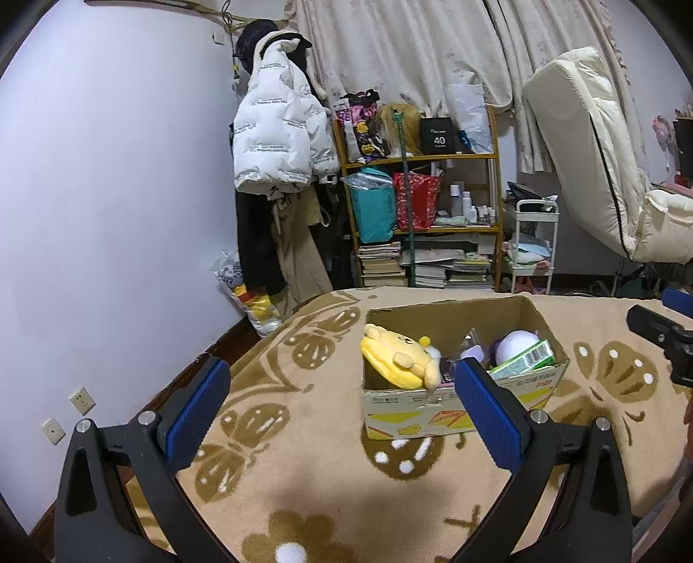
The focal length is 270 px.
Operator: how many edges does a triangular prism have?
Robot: 9
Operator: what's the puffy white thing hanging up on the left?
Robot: a puffer jacket
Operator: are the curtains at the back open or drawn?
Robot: drawn
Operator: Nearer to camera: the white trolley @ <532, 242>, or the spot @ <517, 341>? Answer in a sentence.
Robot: The white trolley @ <532, 242> and the spot @ <517, 341> differ in depth, and the closer of them is the spot @ <517, 341>.
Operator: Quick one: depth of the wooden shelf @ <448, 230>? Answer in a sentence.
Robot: By my estimate, the wooden shelf @ <448, 230> is 109.0 cm from the camera.
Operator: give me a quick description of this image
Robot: A wrist or gripper camera view of a bedroom, with a box of assorted items on a tan patterned blanket, and a shelf, hanging clothes and curtains behind it.
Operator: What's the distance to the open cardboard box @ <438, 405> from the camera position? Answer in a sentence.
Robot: By my estimate, the open cardboard box @ <438, 405> is 24.4 cm from the camera.
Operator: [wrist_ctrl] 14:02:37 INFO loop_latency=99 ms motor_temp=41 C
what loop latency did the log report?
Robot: 99 ms
